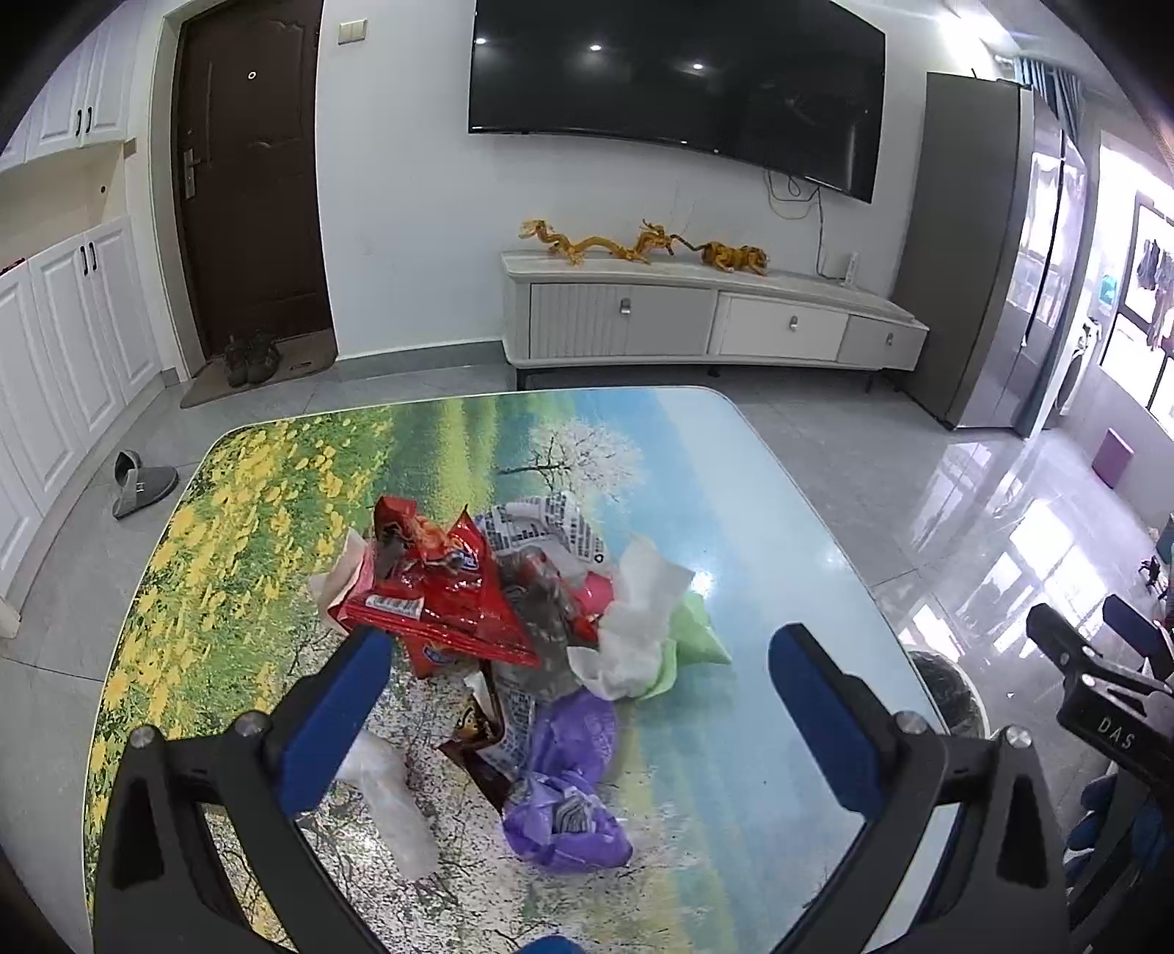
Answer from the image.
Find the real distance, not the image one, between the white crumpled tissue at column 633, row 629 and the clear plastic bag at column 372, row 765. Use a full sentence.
As the crow flies, the white crumpled tissue at column 633, row 629 to the clear plastic bag at column 372, row 765 is 6.1 inches.
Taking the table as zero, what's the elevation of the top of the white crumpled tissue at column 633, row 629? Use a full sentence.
The top of the white crumpled tissue at column 633, row 629 is 3.3 inches above the table.
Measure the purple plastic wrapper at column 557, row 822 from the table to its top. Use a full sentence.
The purple plastic wrapper at column 557, row 822 rises 2.0 inches from the table.
